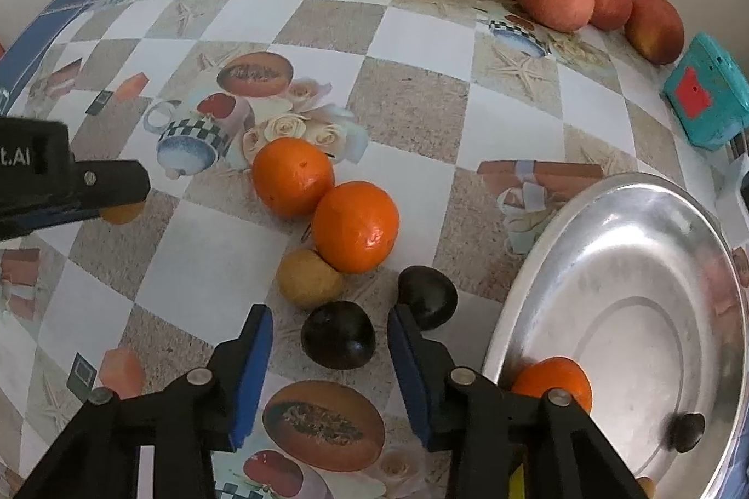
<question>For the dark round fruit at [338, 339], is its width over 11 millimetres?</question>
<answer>Yes.</answer>
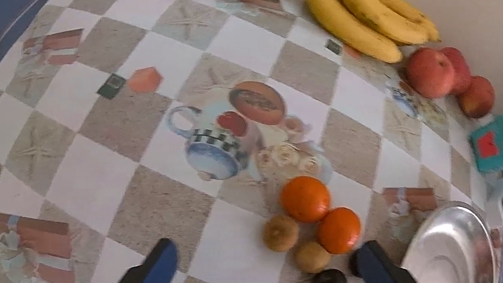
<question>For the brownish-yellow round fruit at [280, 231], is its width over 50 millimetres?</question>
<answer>No.</answer>
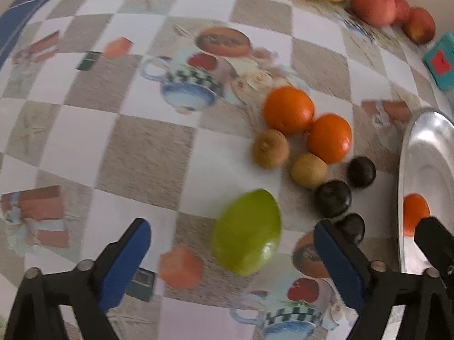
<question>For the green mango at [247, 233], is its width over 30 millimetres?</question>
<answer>Yes.</answer>
